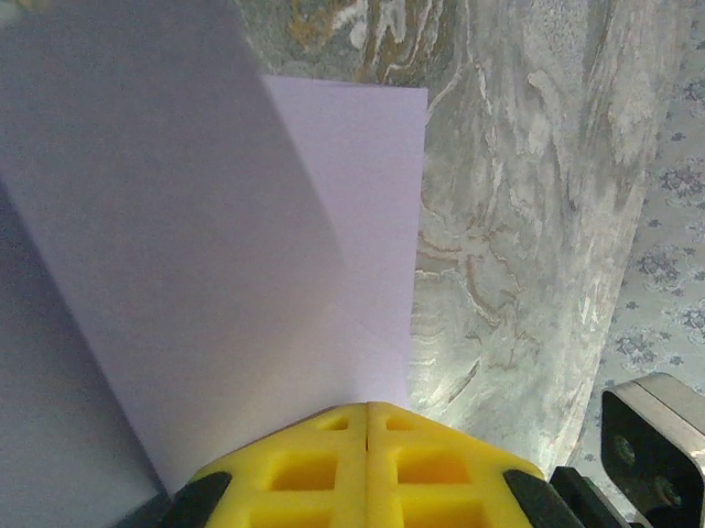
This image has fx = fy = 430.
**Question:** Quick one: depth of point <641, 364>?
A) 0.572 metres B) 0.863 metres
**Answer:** A

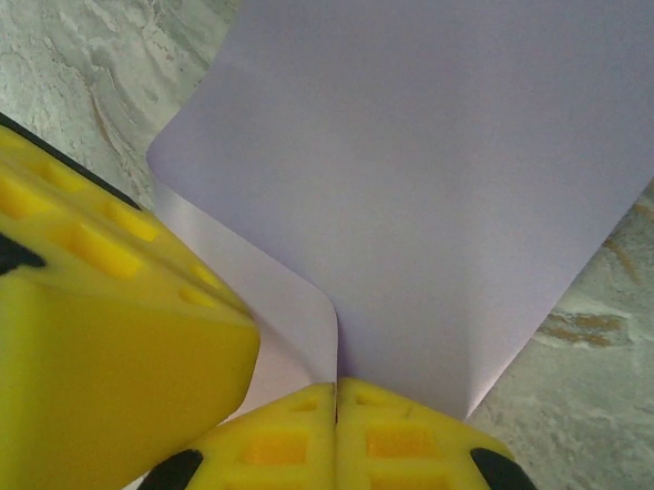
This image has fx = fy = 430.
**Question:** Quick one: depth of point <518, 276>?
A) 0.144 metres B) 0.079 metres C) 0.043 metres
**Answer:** B

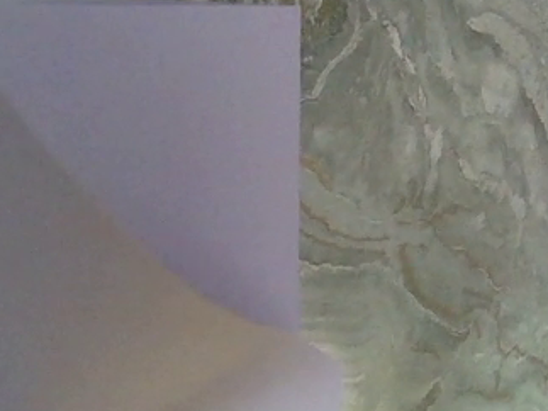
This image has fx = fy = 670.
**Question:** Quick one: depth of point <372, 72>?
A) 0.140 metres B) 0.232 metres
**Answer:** A

